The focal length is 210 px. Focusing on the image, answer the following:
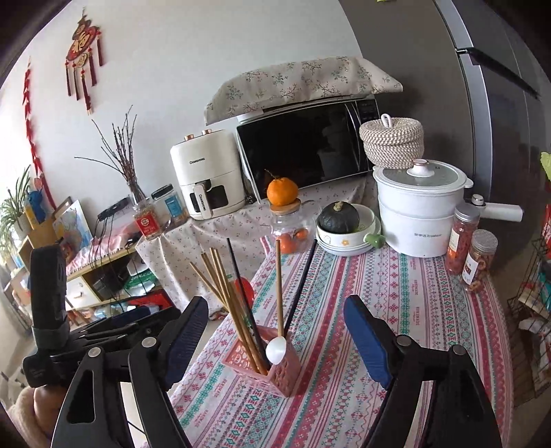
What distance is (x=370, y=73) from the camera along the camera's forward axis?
42.8cm

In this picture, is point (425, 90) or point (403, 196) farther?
point (425, 90)

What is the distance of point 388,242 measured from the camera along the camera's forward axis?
0.458m

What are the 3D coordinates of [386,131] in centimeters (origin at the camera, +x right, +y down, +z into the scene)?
(23.3, -23.5, 36.2)

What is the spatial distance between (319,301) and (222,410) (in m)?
0.279

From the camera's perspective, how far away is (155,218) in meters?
0.692

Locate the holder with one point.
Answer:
(265, 362)

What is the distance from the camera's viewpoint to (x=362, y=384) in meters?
0.245

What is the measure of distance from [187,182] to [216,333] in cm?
48.7

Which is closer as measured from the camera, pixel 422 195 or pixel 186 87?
pixel 422 195

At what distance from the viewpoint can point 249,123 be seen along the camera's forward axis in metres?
0.516

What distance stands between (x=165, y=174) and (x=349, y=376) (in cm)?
99.7

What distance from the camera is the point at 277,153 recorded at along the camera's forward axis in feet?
1.881

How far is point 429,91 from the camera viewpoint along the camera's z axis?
1.311 ft

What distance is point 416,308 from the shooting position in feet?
1.040

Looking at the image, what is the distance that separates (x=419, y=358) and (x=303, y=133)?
1.991 ft

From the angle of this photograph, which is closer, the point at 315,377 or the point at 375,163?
the point at 315,377

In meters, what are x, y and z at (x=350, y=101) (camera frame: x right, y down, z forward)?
(0.216, -0.415, 0.497)
